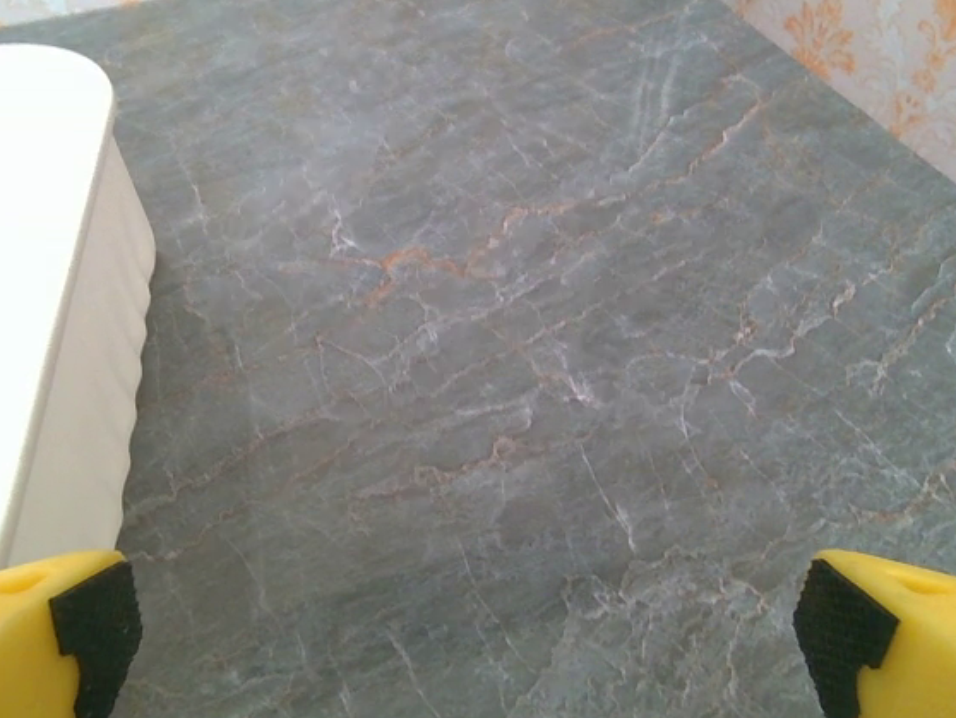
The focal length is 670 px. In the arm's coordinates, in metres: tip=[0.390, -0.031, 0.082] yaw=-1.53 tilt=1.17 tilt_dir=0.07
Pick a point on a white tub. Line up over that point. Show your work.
White tub: at (29, 228)
Going straight down, the gripper lands at: (490, 698)
Error right in the picture ≈ -0.099 m
Error up in the picture ≈ 0.083 m
Picture right, in the arm's axes = (cos(yaw), sin(yaw)) = (cos(-1.53), sin(-1.53)) = (0.041, -0.999)
Picture up, in the arm's axes = (-sin(yaw), cos(yaw)) = (0.999, 0.041)
Move = error right * picture right + error up * picture up = -0.099 * (0.041, -0.999) + 0.083 * (0.999, 0.041) = (0.079, 0.102) m
Goal = tip + move = (0.390, -0.031) + (0.079, 0.102) = (0.469, 0.071) m
Length of the move = sqrt(0.079^2 + 0.102^2) = 0.129 m
Lined up before the move (within 0.02 m)? 0.129 >= 0.02, so no
